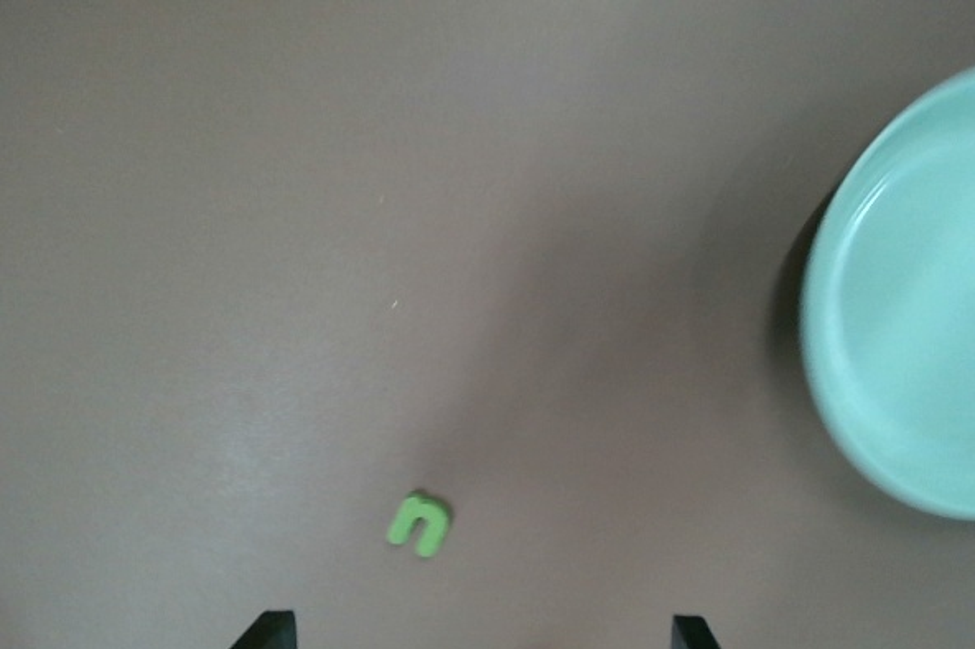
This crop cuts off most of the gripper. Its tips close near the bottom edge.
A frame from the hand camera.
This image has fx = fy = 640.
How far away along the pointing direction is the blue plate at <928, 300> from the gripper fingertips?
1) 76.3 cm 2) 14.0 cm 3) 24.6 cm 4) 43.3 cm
2
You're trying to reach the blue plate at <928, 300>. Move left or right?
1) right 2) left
1
